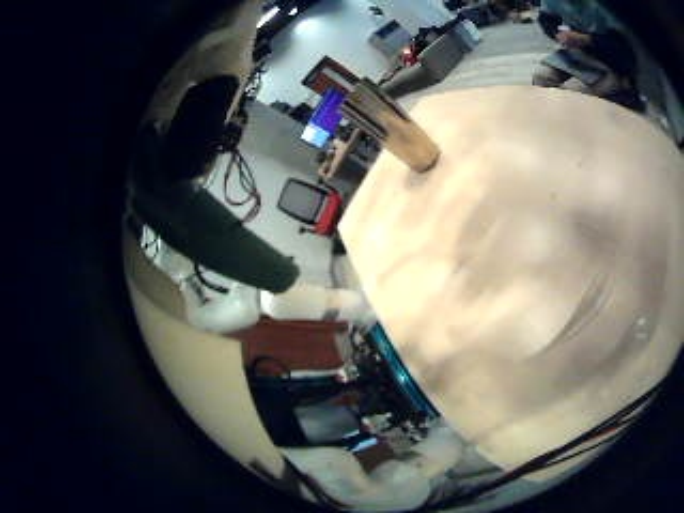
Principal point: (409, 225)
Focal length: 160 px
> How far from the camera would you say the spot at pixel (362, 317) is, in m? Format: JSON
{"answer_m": 0.436}
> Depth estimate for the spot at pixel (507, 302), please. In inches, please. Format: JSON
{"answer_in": 8.5}
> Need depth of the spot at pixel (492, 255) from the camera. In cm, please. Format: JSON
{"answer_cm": 26.0}
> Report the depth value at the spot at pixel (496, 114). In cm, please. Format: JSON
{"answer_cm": 34.3}
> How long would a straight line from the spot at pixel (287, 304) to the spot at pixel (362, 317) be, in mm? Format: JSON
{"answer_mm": 224}
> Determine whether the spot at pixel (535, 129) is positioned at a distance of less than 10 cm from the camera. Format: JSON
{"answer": false}
